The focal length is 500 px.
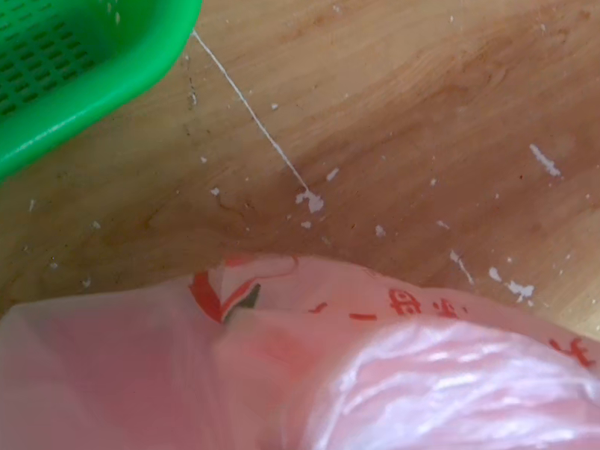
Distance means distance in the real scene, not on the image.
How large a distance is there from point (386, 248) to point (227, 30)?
0.522ft

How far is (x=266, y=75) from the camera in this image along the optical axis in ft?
1.006

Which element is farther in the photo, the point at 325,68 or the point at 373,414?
the point at 325,68

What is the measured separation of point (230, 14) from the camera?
0.309 metres

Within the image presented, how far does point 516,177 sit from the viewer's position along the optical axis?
341mm

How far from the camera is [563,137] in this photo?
35.9cm

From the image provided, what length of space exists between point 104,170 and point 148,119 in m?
0.037

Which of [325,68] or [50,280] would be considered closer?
[50,280]

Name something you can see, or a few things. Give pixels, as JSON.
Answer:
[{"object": "bag", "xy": [542, 439]}]

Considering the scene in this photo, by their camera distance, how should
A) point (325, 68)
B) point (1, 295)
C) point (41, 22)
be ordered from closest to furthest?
1. point (1, 295)
2. point (41, 22)
3. point (325, 68)

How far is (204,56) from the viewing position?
11.76 inches

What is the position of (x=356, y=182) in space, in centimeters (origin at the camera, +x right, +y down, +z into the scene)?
(3.5, -2.5, 30.8)

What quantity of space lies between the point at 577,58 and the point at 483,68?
8.7 centimetres

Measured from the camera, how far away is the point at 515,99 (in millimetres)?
355

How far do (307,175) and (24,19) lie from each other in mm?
177

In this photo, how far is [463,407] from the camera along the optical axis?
0.102 m

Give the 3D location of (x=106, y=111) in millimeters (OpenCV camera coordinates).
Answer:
(-71, -40, 183)

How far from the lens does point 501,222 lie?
0.330m
